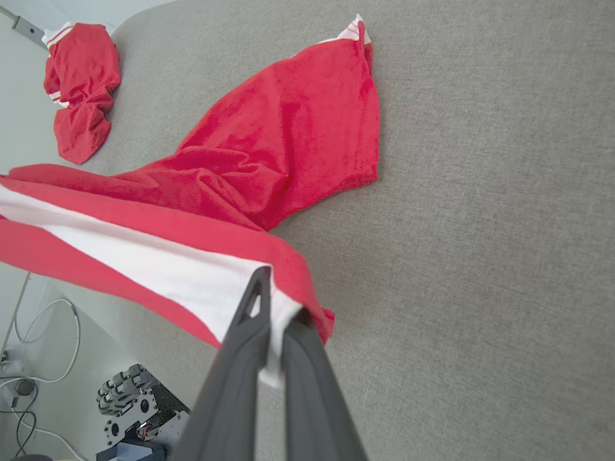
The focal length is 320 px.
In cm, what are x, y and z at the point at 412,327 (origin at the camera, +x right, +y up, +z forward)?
(6.7, -6.2, 20.9)

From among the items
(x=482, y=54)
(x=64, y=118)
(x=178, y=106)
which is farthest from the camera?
(x=64, y=118)

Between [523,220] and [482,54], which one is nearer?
[523,220]

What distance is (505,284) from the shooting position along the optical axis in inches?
7.67

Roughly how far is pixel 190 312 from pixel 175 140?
278 millimetres

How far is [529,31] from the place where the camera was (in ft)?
0.742

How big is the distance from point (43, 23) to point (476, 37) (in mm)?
1261

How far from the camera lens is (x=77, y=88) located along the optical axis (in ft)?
1.448

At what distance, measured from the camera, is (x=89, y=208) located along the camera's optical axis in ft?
0.515

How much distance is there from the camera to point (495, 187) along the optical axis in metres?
0.208

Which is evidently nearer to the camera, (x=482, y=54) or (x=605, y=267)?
(x=605, y=267)

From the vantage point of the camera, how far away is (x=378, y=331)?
21.7 cm

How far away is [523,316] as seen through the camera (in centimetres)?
18.8

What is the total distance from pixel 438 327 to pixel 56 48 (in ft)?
2.094

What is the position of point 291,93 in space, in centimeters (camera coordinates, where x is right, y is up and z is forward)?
(-1.4, 11.7, 27.0)

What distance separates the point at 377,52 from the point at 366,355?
0.789 feet

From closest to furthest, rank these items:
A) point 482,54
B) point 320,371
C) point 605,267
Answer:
1. point 320,371
2. point 605,267
3. point 482,54

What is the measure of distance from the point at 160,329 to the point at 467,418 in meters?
0.270

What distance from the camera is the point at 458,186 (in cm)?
21.6

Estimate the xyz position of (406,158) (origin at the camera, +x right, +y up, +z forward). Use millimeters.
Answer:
(70, 52, 234)

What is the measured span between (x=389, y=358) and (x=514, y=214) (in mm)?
118

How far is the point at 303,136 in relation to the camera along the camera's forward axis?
26.3 cm
